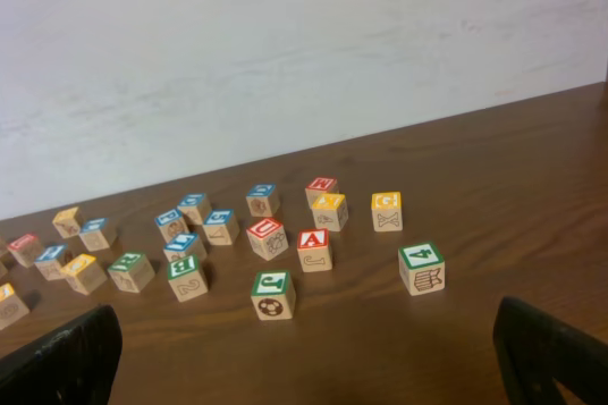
Which way would you flick the cube near (186, 278), left or right from the camera's view, to shrink its gap to the block near (421, 259)?
right
If a cursor moved straight across the picture from left to right, would it pass the cube near (186, 278) before the block near (421, 259)?
yes
